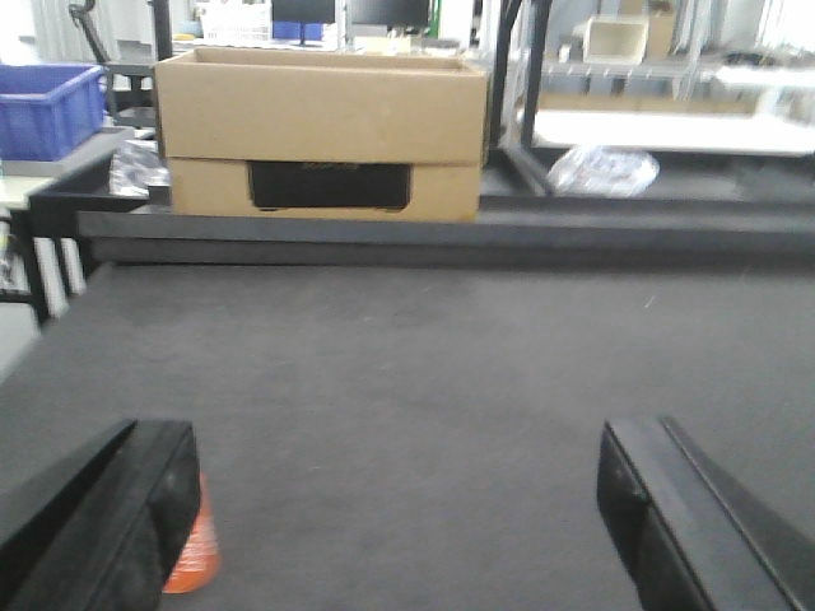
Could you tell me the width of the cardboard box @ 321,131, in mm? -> about 457 millimetres
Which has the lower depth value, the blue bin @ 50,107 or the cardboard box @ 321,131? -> the cardboard box
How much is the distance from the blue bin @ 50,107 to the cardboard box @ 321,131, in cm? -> about 86.4 centimetres
